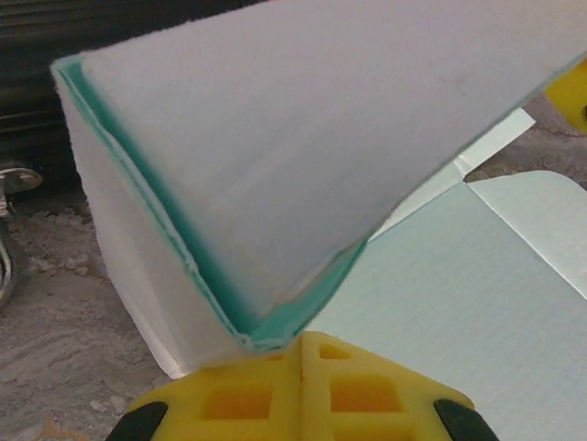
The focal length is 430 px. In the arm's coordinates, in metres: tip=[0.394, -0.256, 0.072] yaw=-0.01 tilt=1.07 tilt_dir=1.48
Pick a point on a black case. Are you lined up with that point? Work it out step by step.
Black case: pixel (80, 44)
Spot straight below the gripper: (272, 402)
Gap right in the picture ≈ -0.064 m
Gap up in the picture ≈ 0.077 m
Picture right, in the arm's axes = (cos(yaw), sin(yaw)) = (cos(-0.01), sin(-0.01)) = (1.000, -0.010)
Picture up, in the arm's axes = (-sin(yaw), cos(yaw)) = (0.010, 1.000)
Move = gap right × picture right + gap up × picture up = -0.064 × (1.000, -0.010) + 0.077 × (0.010, 1.000) = (-0.063, 0.078) m
Goal = tip + move = (0.394, -0.256) + (-0.063, 0.078) = (0.331, -0.178) m
Length of the move = √((-0.063)² + 0.078²) = 0.100 m
Lined up (within 0.02 m)? 0.100 ≥ 0.02, so no
